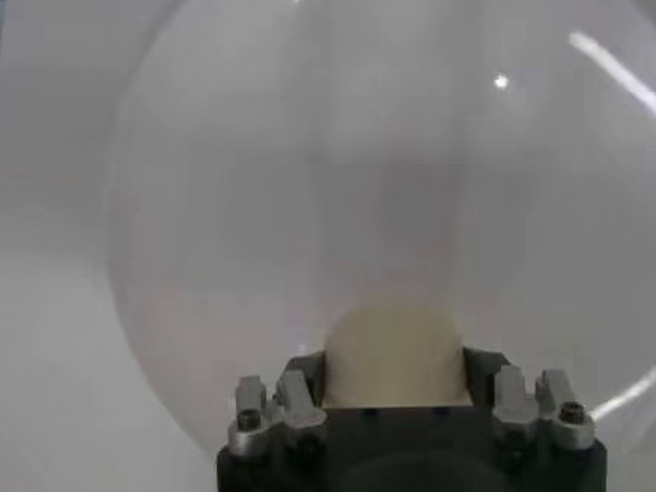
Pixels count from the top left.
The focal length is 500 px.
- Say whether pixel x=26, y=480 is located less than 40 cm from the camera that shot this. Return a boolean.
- True
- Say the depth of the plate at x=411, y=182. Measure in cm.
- Approximately 27.1 cm
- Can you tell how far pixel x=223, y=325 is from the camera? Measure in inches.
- Approximately 10.7 in
